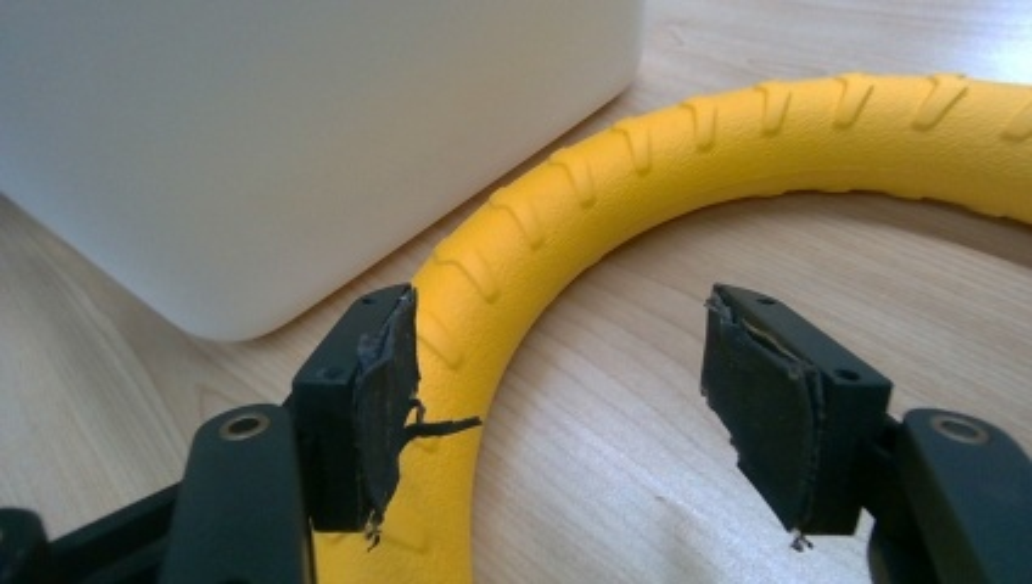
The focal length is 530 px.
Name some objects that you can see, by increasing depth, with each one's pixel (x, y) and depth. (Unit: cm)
white plastic box: [232, 164], 15.3 cm
yellow steering wheel cover: [957, 139], 16.6 cm

